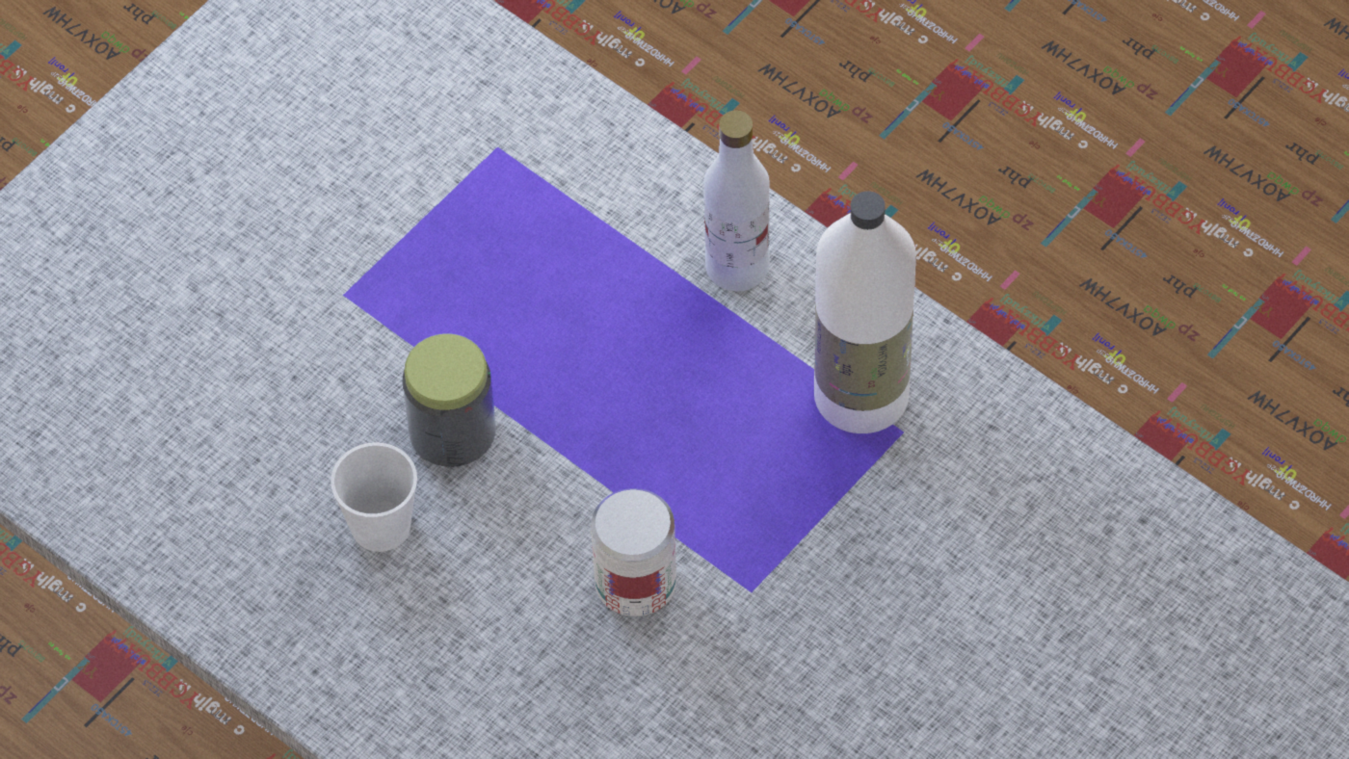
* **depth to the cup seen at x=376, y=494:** 4.16 m
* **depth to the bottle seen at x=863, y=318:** 4.03 m
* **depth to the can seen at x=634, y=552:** 4.01 m
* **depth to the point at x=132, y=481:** 4.18 m
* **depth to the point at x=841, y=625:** 4.09 m
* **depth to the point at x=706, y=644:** 4.08 m
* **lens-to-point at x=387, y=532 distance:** 4.10 m
